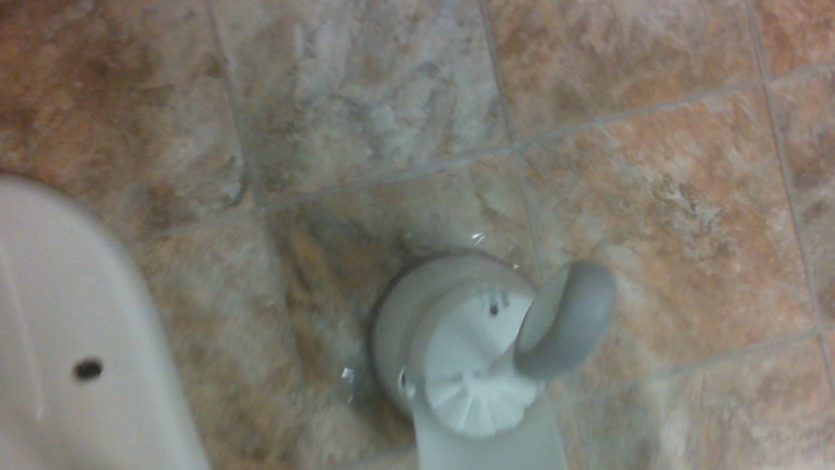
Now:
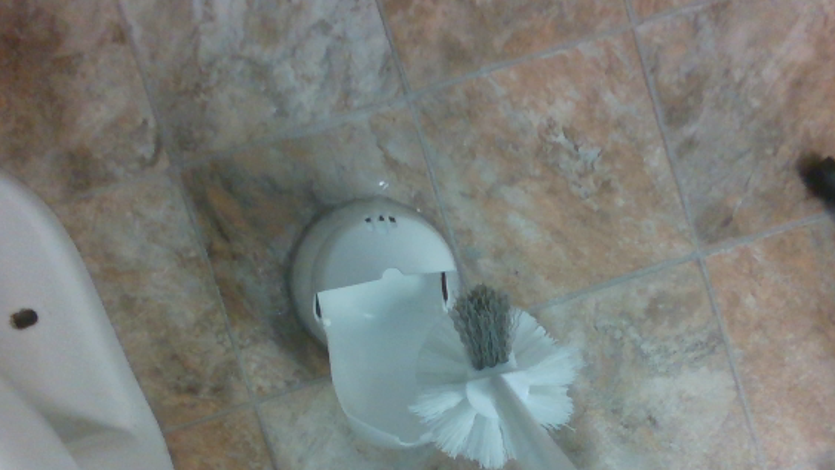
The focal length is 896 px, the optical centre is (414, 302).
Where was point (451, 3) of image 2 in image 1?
[569, 50]
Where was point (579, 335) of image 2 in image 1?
[683, 415]
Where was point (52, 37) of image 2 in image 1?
[144, 67]
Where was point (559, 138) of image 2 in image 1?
[675, 196]
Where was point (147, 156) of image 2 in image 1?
[231, 195]
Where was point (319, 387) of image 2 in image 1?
[394, 458]
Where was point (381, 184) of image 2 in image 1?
[477, 236]
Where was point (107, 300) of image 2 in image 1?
[179, 346]
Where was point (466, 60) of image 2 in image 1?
[580, 109]
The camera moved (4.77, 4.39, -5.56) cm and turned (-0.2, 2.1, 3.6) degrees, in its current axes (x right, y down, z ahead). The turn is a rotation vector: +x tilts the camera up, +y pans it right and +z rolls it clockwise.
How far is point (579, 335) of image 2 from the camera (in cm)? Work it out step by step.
Match in image 1: (683, 415)
Lens distortion: small
With the camera's turn undone = (683, 415) rotated by (0.2, -2.1, -3.6) degrees = (654, 395)
Disparity in x = 654 - 579 = 75 px
Pixels from centre = 654 - 414 = 240 px
Depth = (focal length * move right - pixels from centre * move ahead) / disparity = (896 * 4.77 - 240 * (-5.56)) / 75 = (4273.92 - (-1334.4)) / 75 = 5608.32 / 75 = 74.8 cm
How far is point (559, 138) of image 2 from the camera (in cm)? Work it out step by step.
Match in image 1: (675, 196)
Lens distortion: small
With the camera's turn undone = (675, 196) rotated by (0.2, -2.1, -3.6) degrees = (633, 179)
Disparity in x = 633 - 559 = 74 px
Pixels from centre = 633 - 414 = 219 px
Depth = (focal length * move right - pixels from centre * move ahead) / disparity = (896 * 4.77 - 219 * (-5.56)) / 74 = (4273.92 - (-1217.64)) / 74 = 5491.56 / 74 = 74.2 cm
